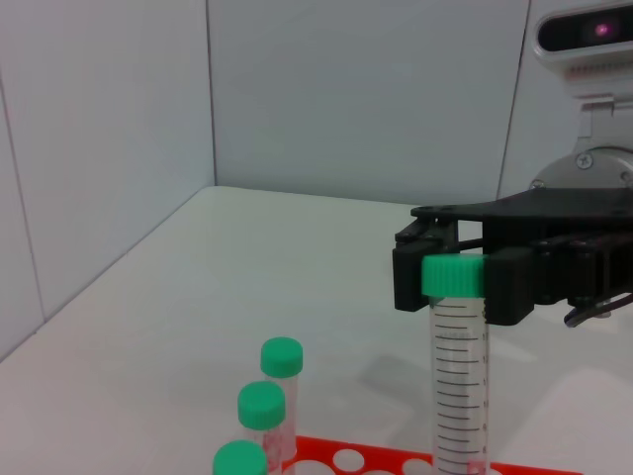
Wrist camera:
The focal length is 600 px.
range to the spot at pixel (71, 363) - 18.3in
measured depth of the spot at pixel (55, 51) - 18.7in
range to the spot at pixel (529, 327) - 21.2in
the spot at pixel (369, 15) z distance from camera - 28.1in
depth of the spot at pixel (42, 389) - 17.2in
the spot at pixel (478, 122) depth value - 29.3in
